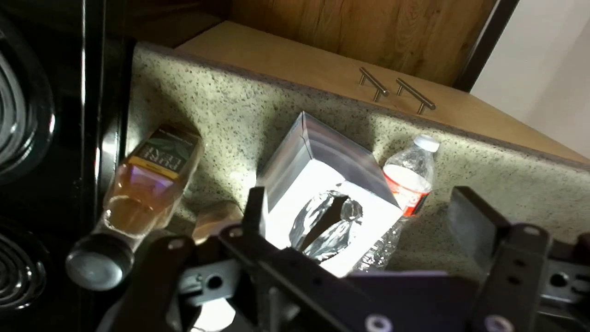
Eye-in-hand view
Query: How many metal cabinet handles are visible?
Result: Two handles
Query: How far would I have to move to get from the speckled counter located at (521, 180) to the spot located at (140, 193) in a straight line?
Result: 49.0 centimetres.
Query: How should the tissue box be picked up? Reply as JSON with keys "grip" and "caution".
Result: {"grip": "hold gently by two opposite sides", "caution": "avoid crushing the cardboard or covering the opening"}
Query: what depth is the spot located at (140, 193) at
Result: 29.0 centimetres.
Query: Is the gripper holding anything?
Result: No, its jaws look open and empty
